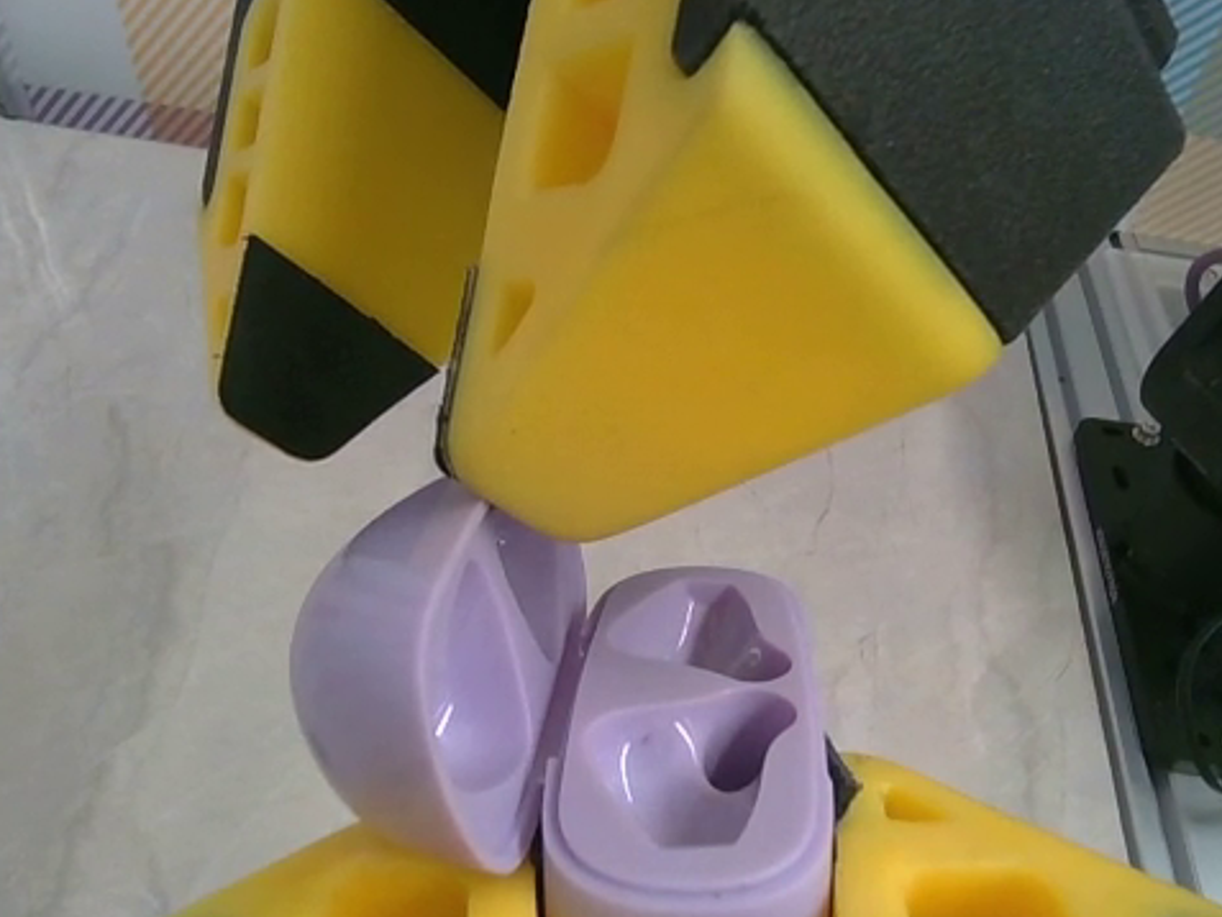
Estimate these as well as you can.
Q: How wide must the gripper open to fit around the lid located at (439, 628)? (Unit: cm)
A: 2.0
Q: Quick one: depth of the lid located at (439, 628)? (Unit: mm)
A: 65
